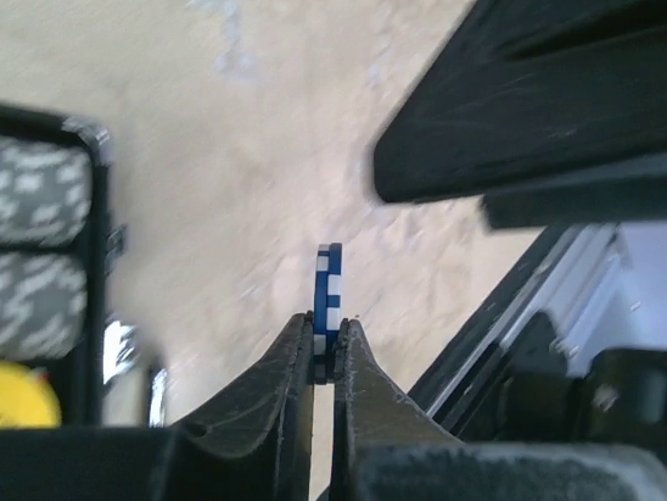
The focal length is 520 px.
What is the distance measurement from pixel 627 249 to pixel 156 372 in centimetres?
56.9

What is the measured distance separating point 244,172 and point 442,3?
0.844 ft

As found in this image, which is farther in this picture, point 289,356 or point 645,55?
point 289,356

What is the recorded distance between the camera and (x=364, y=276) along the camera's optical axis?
356 millimetres

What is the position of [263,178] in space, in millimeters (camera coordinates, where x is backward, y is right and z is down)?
(-311, -41, -43)

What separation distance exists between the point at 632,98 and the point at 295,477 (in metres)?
0.078

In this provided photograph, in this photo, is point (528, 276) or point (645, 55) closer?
point (645, 55)

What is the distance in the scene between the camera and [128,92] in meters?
0.263

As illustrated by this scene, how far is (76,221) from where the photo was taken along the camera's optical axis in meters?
0.202

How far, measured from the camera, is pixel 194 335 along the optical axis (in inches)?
10.87

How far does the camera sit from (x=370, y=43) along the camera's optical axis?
377mm

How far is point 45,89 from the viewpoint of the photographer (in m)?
0.240

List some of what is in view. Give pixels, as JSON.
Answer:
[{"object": "blue chip", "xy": [325, 280]}]

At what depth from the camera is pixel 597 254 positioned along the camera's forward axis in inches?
22.65

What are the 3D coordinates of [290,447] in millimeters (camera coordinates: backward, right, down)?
(-76, -6, 28)

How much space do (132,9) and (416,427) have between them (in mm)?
268

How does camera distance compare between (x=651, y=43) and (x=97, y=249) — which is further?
(x=97, y=249)

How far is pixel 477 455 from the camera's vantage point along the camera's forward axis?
3.3cm
